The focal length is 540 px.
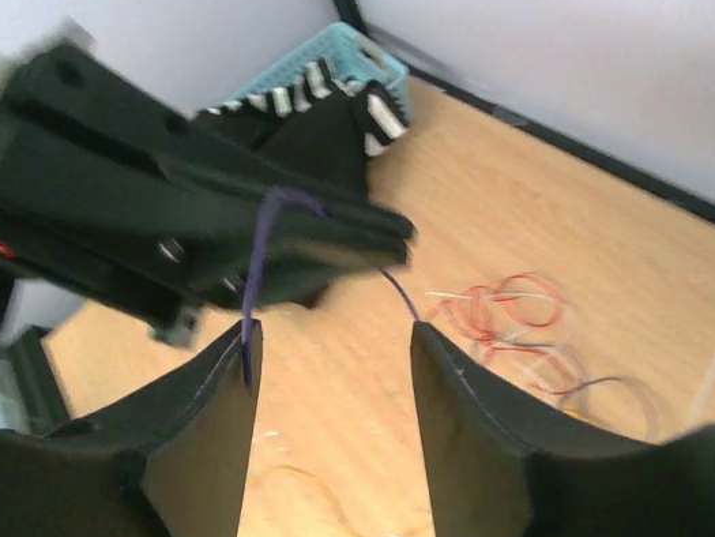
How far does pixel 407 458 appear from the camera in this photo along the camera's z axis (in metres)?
0.54

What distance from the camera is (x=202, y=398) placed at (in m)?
0.09

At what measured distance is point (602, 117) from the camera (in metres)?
0.63

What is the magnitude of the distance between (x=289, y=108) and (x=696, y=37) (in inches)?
22.60

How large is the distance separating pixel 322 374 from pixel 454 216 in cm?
25.7

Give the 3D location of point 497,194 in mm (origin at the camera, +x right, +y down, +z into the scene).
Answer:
(171, -95, 667)

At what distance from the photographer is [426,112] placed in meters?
0.78

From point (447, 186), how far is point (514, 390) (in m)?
0.63

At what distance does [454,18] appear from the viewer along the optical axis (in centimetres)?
70.2

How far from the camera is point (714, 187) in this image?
573 mm

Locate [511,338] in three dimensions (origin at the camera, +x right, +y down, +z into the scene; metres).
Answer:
(0.159, 0.074, 0.567)

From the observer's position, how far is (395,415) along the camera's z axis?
22.31 inches

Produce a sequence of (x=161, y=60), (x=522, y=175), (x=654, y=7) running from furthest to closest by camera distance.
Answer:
(x=161, y=60) > (x=522, y=175) > (x=654, y=7)

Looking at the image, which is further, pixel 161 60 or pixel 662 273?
pixel 161 60

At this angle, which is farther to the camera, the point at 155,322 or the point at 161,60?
the point at 161,60

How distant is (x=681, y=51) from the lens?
48.2cm

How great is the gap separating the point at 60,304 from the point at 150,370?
0.26m

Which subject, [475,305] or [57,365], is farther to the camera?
[57,365]

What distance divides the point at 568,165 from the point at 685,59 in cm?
18.4

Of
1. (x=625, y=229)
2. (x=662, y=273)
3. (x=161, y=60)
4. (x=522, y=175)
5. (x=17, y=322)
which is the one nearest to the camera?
(x=662, y=273)

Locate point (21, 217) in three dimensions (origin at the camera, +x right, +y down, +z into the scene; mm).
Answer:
(-95, -14, 144)

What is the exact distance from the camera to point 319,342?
2.115 ft

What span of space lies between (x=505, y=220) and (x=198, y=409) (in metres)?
0.60
